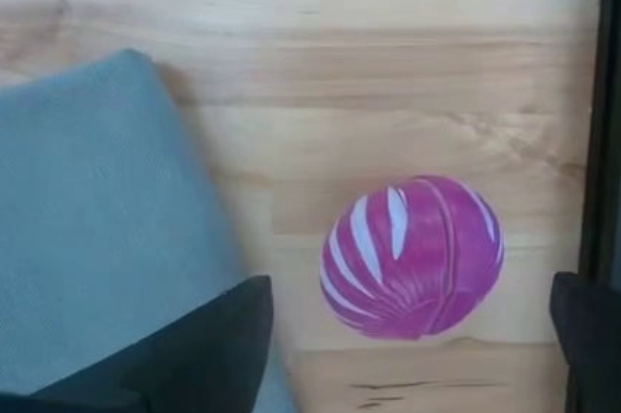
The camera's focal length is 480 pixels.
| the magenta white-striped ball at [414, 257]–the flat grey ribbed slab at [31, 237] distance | 4 in |
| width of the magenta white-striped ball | 2 in |
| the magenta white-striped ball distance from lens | 5 in |
